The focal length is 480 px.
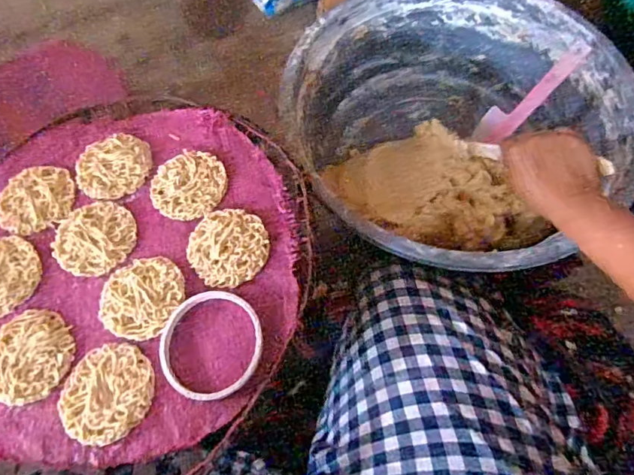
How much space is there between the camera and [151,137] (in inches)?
20.10

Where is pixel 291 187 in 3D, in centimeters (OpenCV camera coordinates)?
(-2.7, -5.3, 48.9)

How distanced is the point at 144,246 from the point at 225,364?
5.42 inches

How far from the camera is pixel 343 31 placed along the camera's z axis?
0.659 m

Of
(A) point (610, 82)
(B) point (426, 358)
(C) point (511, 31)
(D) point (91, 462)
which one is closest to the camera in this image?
(D) point (91, 462)

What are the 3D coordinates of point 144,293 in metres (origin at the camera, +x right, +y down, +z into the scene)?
(-0.159, 0.049, 0.446)

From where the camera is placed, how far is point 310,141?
655mm

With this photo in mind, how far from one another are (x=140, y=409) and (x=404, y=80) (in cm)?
61.8

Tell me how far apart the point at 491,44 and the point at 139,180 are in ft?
1.782

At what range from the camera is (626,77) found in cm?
57.0

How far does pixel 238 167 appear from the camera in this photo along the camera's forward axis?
49.7 centimetres

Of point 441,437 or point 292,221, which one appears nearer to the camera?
point 441,437

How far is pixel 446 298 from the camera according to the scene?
504 mm

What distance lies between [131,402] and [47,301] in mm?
130

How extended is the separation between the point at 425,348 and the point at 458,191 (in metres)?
0.224

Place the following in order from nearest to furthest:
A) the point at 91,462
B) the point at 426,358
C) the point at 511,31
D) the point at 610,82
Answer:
the point at 91,462 → the point at 426,358 → the point at 610,82 → the point at 511,31

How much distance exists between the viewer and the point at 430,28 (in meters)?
0.701

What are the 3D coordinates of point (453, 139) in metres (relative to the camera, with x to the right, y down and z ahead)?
(0.173, -0.128, 0.613)

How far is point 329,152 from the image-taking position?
716 mm

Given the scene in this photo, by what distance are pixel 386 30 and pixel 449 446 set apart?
1.791 feet

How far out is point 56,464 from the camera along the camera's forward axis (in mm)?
408

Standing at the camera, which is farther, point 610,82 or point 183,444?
point 610,82
